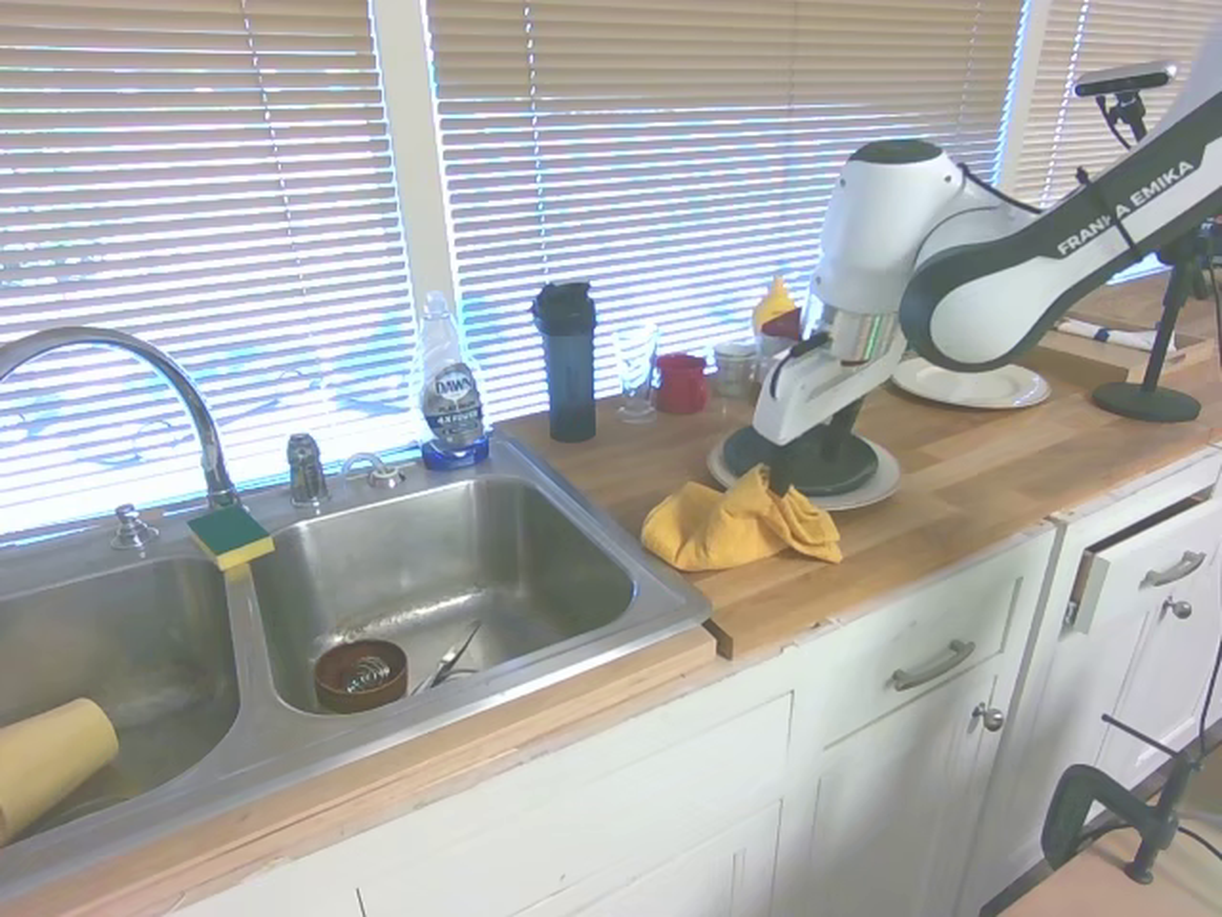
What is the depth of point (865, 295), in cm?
64.7
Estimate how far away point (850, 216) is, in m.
0.616
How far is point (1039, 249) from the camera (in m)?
0.506
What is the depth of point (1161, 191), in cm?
47.0
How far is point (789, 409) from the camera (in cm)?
68.1
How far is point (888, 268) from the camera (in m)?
0.627
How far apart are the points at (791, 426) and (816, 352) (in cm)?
7.1
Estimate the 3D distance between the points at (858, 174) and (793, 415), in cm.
20.9
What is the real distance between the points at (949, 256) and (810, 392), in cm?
18.6
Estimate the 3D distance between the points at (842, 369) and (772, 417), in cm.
8.9
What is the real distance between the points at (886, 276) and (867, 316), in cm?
3.8
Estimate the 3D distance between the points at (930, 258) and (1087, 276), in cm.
10.4
